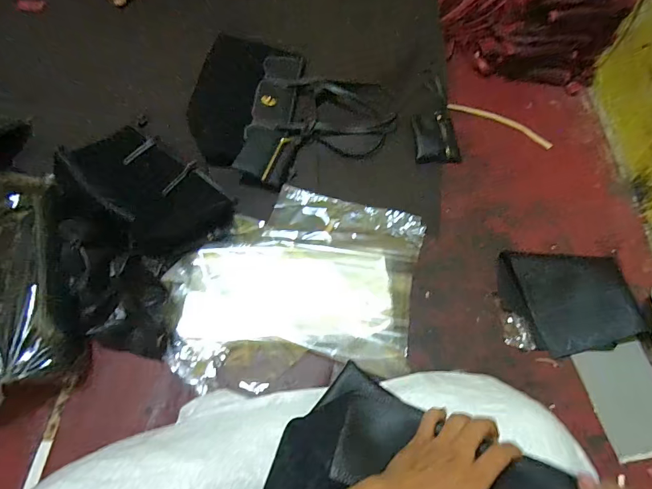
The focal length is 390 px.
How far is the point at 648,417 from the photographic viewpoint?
622 mm

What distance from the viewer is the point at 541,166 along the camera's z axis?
0.893 m

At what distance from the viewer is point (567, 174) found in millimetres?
863

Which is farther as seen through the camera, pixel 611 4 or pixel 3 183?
pixel 611 4

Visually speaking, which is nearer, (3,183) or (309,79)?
(3,183)

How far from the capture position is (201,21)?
33.84 inches

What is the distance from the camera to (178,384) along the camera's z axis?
24.95 inches

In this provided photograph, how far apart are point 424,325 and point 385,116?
51.1cm

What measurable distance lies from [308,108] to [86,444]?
79.9cm

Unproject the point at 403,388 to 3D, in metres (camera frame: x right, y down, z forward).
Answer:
(0.098, 0.182, 0.487)

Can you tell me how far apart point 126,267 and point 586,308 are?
0.825 m

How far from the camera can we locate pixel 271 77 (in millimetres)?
946

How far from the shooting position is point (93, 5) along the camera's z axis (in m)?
0.744

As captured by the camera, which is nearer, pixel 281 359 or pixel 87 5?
pixel 281 359

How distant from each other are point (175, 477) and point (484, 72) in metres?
1.157

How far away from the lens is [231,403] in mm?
562

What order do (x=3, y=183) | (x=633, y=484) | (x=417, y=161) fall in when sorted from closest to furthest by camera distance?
(x=633, y=484)
(x=3, y=183)
(x=417, y=161)

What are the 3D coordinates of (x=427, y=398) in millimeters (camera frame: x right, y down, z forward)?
(121, 184, 459)

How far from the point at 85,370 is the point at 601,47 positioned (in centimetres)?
133.6

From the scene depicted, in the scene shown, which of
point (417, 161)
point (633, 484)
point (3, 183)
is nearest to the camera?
point (633, 484)

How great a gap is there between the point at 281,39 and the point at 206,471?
0.900m

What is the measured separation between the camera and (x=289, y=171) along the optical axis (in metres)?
0.852

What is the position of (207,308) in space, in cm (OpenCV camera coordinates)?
(-20.4, 11.0, 67.2)
